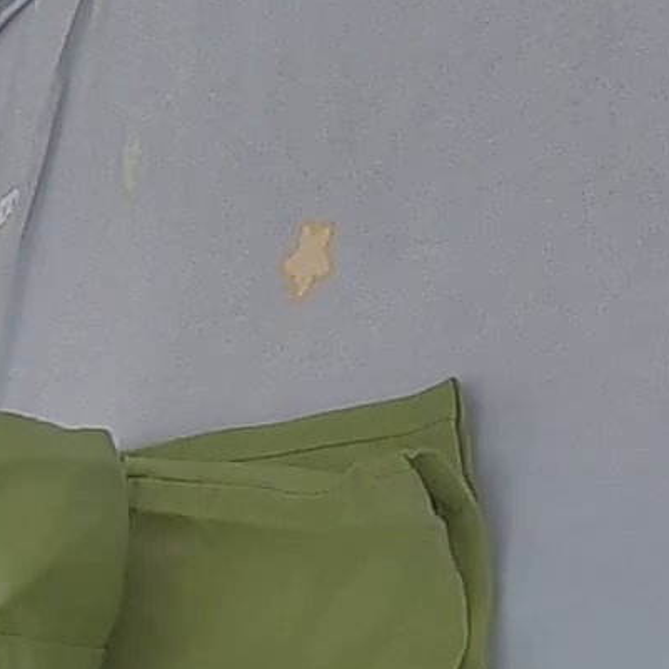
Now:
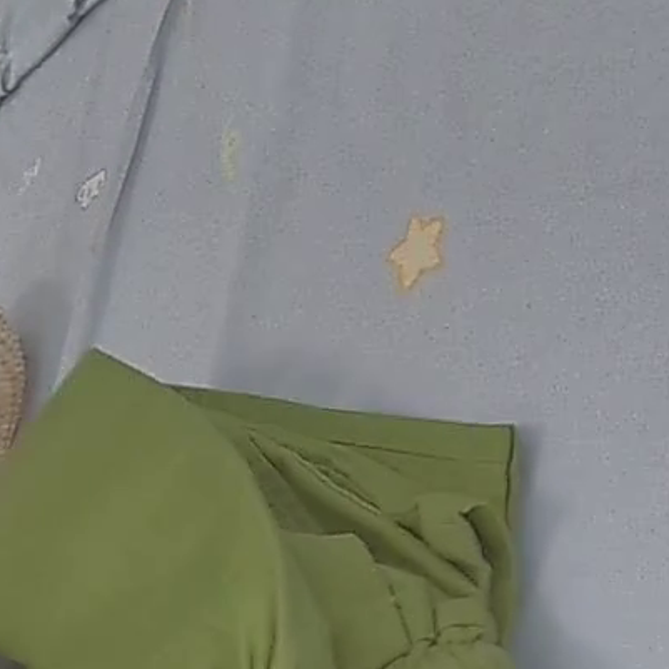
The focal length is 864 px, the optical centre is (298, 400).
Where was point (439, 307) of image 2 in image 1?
[329, 317]
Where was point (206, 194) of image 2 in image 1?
[111, 208]
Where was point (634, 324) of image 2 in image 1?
[517, 327]
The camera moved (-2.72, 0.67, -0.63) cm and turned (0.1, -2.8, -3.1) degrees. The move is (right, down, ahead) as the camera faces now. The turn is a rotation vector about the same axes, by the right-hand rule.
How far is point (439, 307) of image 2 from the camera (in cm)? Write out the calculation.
In image 1: (329, 317)
Lens distortion: small
With the camera's turn undone = (329, 317) rotated by (-0.1, 2.8, 3.1) degrees = (376, 321)
Shift in x = 376 - 439 = -63 px
Pixels from centre = 376 - 298 = 78 px
Depth = (focal length * move right - pixels from centre * move ahead) / shift = (864 * (-2.72) - 78 * (-0.63)) / (-63) = (-2350.08 - (-49.14)) / (-63) = -2300.94 / (-63) = 36.5 cm
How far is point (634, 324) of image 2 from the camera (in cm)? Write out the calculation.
In image 1: (517, 327)
Lens distortion: too large to triangulate
Estimated depth: about 27.8 cm
